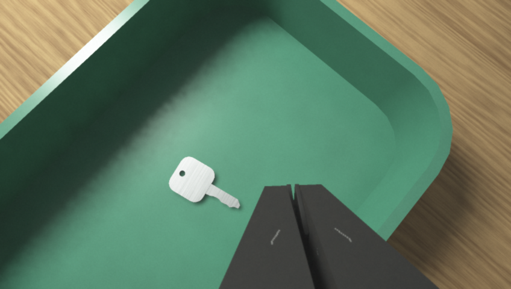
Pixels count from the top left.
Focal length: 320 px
distance, fingertips to the point at x=184, y=75: 15.6 cm
the key located at x=198, y=183 horizontal side vs hand: left
gripper lateral delta to the bin located at x=220, y=113: 3.1 cm to the left
the bin located at x=220, y=113 along-axis distance ahead of gripper: 12.6 cm
the key located at x=198, y=183 along-axis offset from the fingertips: 9.2 cm
lateral correction for the point at x=329, y=74: right
